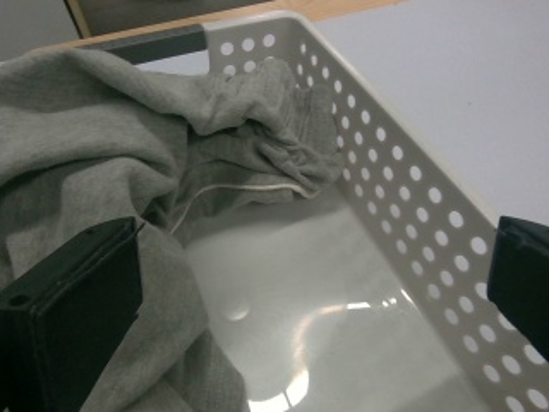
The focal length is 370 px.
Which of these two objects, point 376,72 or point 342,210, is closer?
point 342,210

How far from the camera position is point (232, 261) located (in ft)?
0.76

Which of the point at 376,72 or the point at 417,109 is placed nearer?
the point at 417,109

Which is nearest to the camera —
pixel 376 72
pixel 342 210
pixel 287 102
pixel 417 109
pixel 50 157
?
pixel 50 157

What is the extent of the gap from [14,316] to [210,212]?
0.614 feet

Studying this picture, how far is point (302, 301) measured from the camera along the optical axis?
217 millimetres

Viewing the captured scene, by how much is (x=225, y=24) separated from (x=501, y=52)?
0.30 m

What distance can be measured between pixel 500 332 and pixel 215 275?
0.496 ft

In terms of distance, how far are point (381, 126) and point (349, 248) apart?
81mm

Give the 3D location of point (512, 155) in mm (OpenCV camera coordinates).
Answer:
(190, -41, 292)

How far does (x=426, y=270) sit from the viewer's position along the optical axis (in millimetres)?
197

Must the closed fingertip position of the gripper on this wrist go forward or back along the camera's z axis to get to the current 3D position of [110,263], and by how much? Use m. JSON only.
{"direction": "back", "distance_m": 0.038}

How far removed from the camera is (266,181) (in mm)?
221

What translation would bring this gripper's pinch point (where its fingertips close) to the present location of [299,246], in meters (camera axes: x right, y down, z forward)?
(0.004, 0.018, 0.124)

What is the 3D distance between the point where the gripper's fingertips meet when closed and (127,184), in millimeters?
80

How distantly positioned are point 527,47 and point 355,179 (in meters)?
0.30

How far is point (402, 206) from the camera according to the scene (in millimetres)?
200

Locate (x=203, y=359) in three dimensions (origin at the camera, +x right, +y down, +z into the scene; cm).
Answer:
(-3.4, 7.4, 18.0)

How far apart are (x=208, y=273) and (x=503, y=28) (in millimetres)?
419

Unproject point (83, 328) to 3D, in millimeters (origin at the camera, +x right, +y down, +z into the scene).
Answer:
(-34, 22, 67)

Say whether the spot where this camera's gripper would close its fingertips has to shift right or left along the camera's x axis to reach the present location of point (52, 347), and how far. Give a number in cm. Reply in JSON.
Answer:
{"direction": "left", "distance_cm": 4.8}

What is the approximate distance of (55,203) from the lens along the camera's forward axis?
149mm

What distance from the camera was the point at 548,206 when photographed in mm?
263

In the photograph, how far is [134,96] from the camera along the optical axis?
168 millimetres

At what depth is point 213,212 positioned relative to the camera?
0.24m

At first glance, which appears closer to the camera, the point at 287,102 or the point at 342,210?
the point at 287,102

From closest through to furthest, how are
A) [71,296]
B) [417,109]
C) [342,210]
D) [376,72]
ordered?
[71,296] → [342,210] → [417,109] → [376,72]
